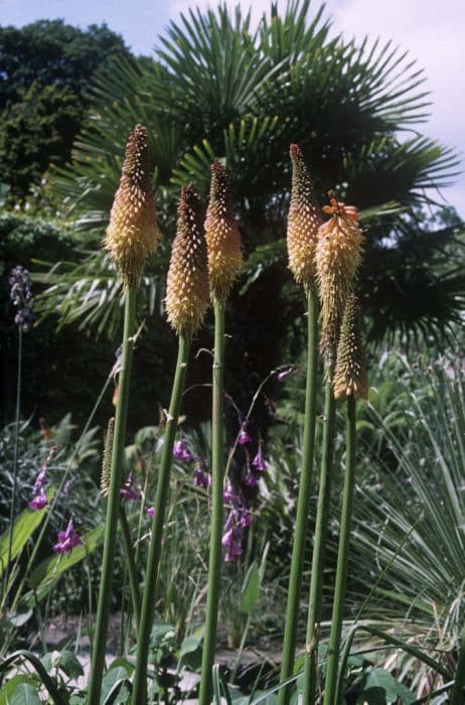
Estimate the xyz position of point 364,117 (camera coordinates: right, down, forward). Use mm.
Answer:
(1160, -2060, 7637)

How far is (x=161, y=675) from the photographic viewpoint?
243 cm

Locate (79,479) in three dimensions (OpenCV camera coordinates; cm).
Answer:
(-108, 90, 615)

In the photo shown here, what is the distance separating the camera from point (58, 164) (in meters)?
21.4

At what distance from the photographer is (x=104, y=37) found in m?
30.8

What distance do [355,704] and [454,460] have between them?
6.91 ft

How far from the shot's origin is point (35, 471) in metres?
6.60

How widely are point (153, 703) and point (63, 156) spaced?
20.0 meters

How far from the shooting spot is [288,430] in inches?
314

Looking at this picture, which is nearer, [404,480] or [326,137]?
[404,480]

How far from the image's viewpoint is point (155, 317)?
8453 millimetres

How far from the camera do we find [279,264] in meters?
7.16

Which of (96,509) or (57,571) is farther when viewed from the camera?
(96,509)

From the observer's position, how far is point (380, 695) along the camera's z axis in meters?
1.92

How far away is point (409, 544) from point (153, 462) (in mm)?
2218

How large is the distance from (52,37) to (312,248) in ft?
101

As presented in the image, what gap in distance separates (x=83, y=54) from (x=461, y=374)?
2790 cm

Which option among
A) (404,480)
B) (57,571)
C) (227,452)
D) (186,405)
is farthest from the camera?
(186,405)

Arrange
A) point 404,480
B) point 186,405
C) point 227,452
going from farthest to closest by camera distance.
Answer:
1. point 186,405
2. point 227,452
3. point 404,480

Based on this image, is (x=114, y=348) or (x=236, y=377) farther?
(x=114, y=348)

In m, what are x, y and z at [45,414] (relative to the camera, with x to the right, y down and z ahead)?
(-2.19, 0.73, 10.24)

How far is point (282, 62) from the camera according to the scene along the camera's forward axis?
718 centimetres

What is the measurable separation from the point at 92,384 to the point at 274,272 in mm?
4049
